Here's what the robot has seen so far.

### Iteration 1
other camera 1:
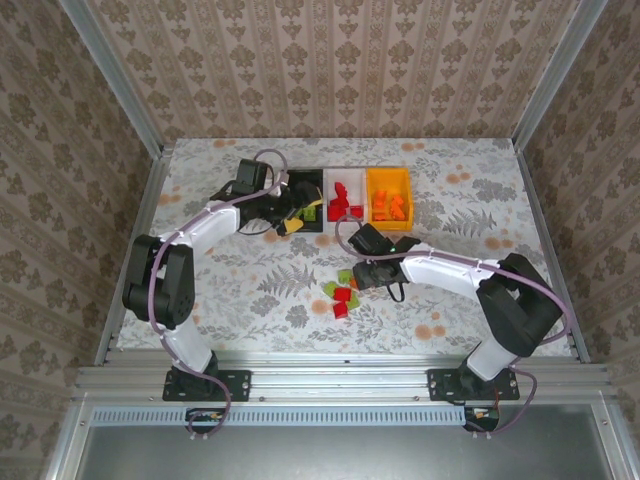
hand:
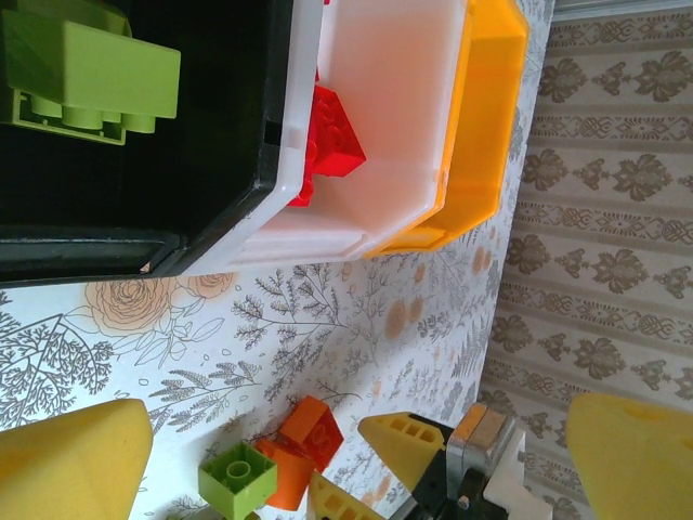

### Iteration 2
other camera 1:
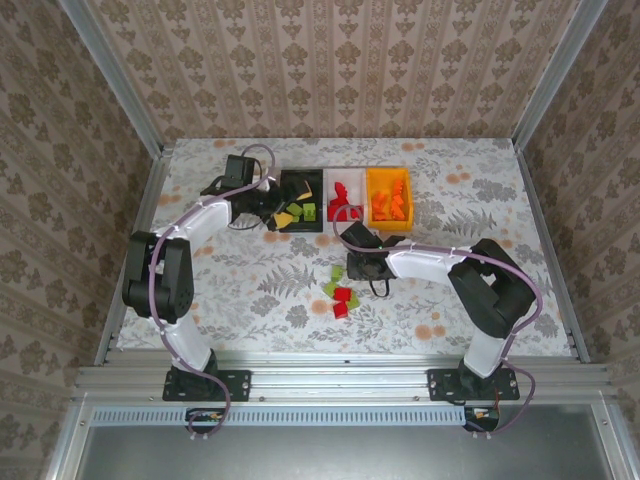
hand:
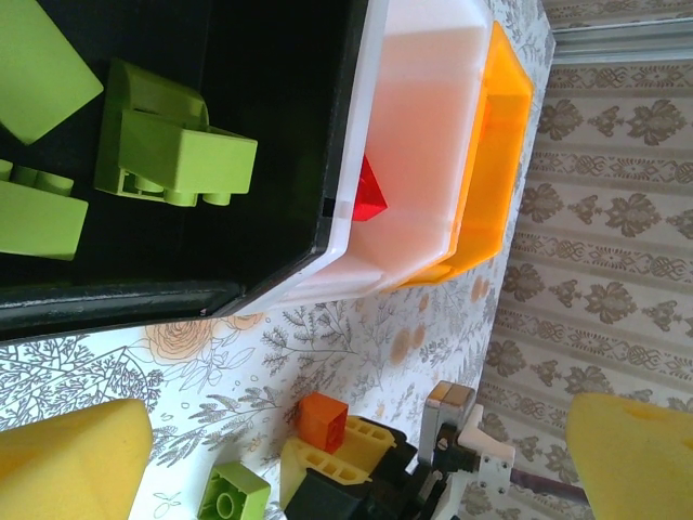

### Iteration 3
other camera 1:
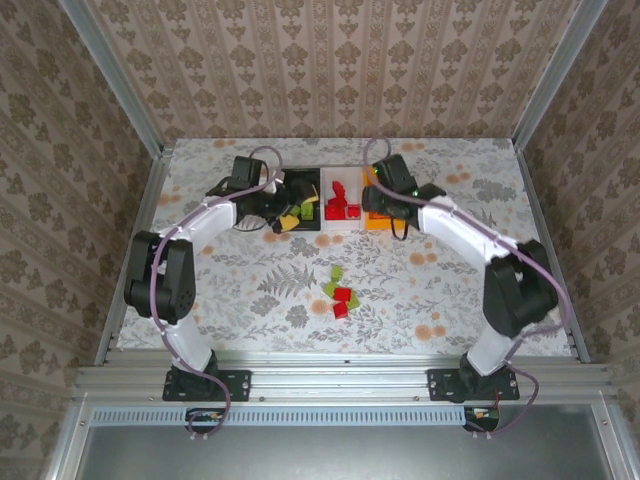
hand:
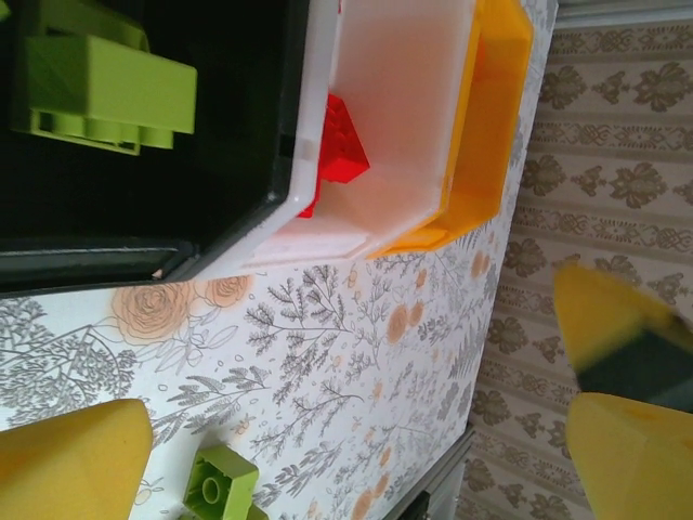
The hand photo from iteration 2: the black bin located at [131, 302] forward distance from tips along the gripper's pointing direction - 50 millimeters
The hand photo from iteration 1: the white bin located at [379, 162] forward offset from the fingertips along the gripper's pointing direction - 170 millimeters
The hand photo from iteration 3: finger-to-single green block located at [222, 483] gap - 175 millimeters
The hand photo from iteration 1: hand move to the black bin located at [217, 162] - left by 45 millimeters / up by 41 millimeters / forward by 67 millimeters
